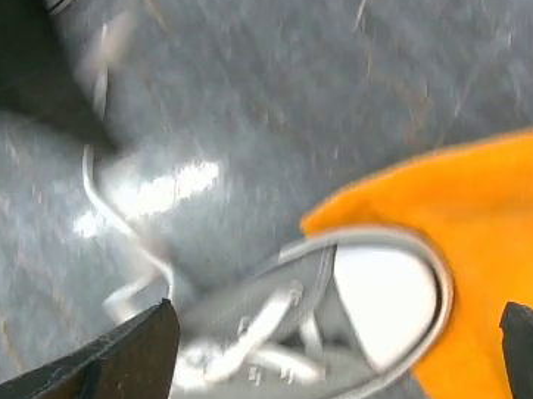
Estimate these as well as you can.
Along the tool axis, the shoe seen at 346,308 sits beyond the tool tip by 8.5 cm.
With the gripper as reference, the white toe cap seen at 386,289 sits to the right.
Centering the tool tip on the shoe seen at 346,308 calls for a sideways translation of 0.3 cm right.
